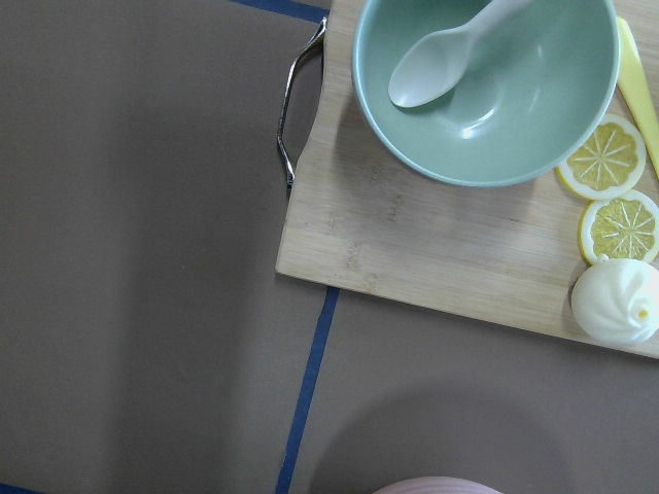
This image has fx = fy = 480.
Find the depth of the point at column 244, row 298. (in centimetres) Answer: 34.1
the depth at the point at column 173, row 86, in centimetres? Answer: 32.8
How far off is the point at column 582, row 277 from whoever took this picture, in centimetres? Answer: 32.4
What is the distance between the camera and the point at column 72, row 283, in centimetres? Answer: 34.0
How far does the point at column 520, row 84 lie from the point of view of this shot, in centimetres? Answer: 29.1
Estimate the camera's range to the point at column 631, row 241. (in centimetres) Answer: 32.9
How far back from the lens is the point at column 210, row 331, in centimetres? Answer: 34.3
